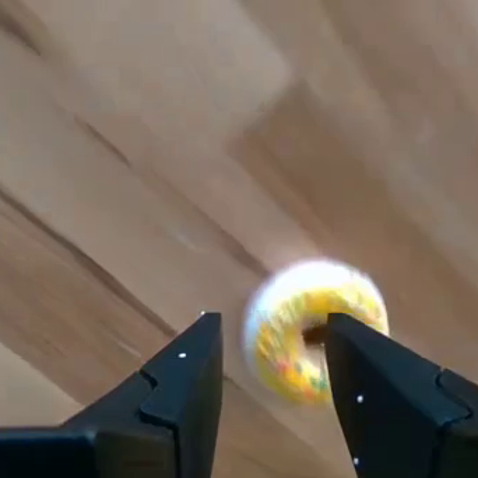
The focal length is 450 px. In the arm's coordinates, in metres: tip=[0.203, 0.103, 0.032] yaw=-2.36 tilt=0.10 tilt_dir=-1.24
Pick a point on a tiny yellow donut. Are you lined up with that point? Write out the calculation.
Tiny yellow donut: pixel (319, 287)
Going straight down, the gripper lands at: (264, 272)
Error right in the picture ~ 0.016 m
Error up in the picture ~ 0.000 m
Picture right, in the arm's axes = (cos(yaw), sin(yaw)) = (cos(-2.36), sin(-2.36)) = (-0.710, -0.704)
Picture up, in the arm's axes = (-sin(yaw), cos(yaw)) = (0.704, -0.710)
Move = error right * picture right + error up * picture up = 0.016 * (-0.710, -0.704) + 0.000 * (0.704, -0.710) = (-0.011, -0.011) m
Target = tip + move = (0.203, 0.103) + (-0.011, -0.011) = (0.192, 0.092) m
Distance to move = sqrt((-0.011)**2 + (-0.011)**2) = 0.016 m
Lined up (within 0.02 m)? 0.016 < 0.02, so yes
